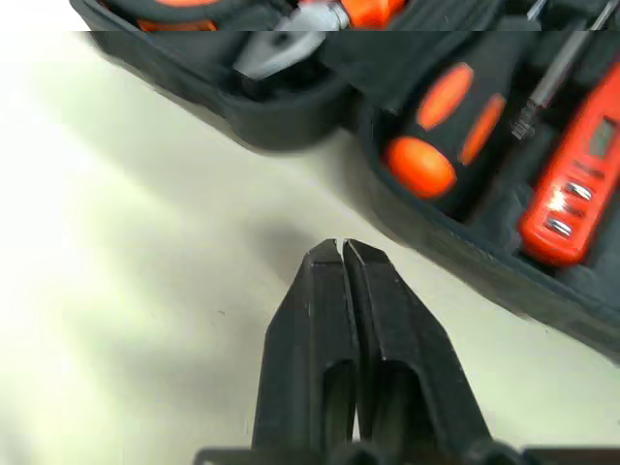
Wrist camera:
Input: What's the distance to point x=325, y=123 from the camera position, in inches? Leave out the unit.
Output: 5.2
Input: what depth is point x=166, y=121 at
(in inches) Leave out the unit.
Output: 5.7
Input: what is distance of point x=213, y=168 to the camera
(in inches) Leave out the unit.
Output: 5.3
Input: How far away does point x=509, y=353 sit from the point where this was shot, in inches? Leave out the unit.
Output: 4.1
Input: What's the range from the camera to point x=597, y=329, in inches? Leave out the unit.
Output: 3.7
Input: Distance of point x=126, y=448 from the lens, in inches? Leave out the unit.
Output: 4.1
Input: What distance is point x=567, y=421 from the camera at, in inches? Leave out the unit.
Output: 3.8
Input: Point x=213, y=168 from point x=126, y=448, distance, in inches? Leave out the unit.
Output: 3.5
